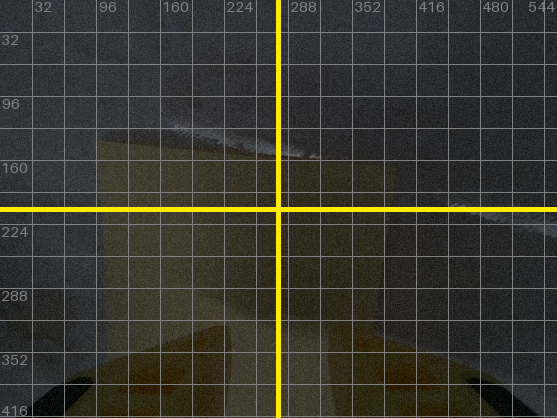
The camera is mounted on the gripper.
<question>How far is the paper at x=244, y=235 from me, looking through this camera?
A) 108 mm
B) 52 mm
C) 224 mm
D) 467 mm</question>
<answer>A</answer>
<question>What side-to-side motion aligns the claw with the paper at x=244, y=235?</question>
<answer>11 mm to the left</answer>
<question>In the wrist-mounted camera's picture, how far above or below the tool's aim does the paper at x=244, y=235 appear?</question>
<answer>19 mm up</answer>
